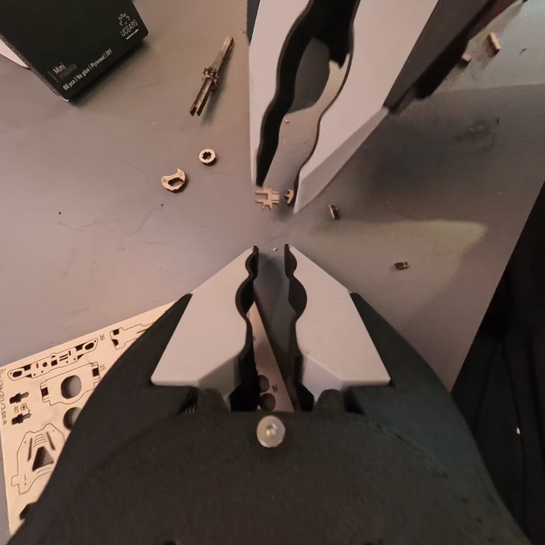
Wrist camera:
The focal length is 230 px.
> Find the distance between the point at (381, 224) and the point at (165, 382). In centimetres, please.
About 15.6 centimetres.
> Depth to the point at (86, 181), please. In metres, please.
About 0.177 metres.
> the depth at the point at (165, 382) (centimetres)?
About 6.3 centimetres.
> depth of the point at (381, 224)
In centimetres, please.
About 15.9 centimetres.
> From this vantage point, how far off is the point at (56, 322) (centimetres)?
About 15.2 centimetres.
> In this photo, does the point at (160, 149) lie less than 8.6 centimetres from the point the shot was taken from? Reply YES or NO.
NO.
